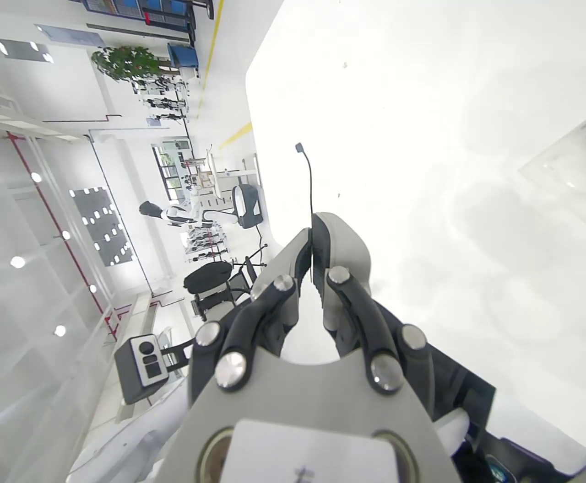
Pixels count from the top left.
The depth of the spot at x=325, y=110 is 376mm.
Between the spot at x=354, y=56 and the spot at x=170, y=134, the object deeper in the scene is the spot at x=170, y=134.
Weighing the spot at x=195, y=220 against the spot at x=541, y=388 for camera distance, the nearer is the spot at x=541, y=388.
The spot at x=502, y=233 sits 197mm from the camera.
The depth of the spot at x=490, y=389 is 538mm.
